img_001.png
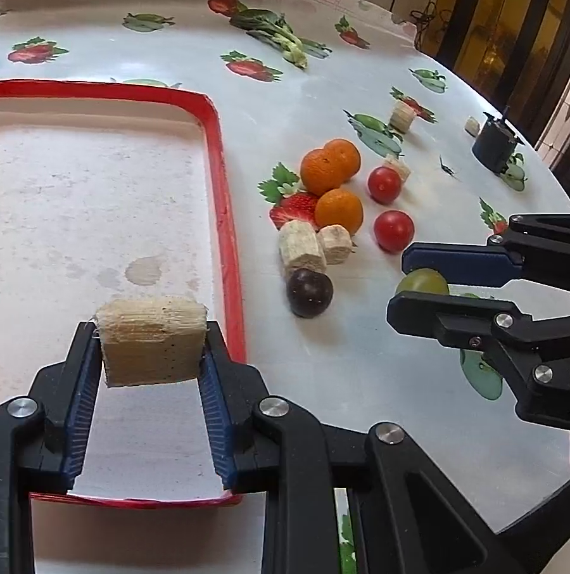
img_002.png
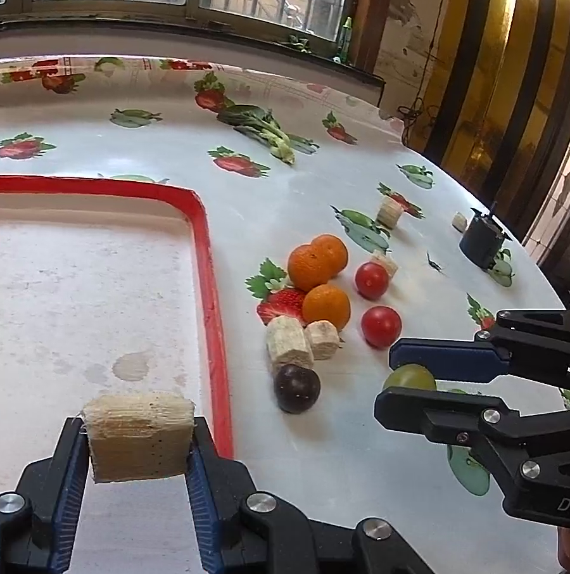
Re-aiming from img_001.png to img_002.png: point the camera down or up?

up

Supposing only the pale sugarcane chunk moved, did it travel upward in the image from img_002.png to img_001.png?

yes

